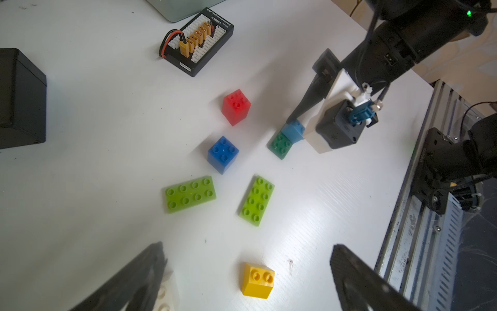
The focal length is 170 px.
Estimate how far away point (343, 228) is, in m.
0.28
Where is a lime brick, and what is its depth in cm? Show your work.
Location: (190, 193)
Edge pixels: (166, 200), (213, 187)
Size in pixels = sqrt((213 - 166)**2 + (200 - 187)**2) = 49 px
True size ~ 6.2 cm
Distance = focal length * true size / size in pixels = 170 * 6.2 / 49 = 21.5 cm
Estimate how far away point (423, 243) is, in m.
0.30
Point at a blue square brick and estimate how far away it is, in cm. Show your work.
Location: (223, 152)
Edge pixels: (212, 146), (231, 163)
Size in pixels = sqrt((231 - 212)**2 + (163 - 146)**2) = 25 px
True size ~ 3.4 cm
Distance = focal length * true size / size in pixels = 170 * 3.4 / 25 = 23.1 cm
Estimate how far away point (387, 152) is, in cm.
36.1
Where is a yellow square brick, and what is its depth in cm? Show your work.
Location: (257, 285)
Edge pixels: (243, 278), (273, 283)
Size in pixels = sqrt((273 - 243)**2 + (283 - 278)**2) = 30 px
True size ~ 3.5 cm
Distance = focal length * true size / size in pixels = 170 * 3.5 / 30 = 19.8 cm
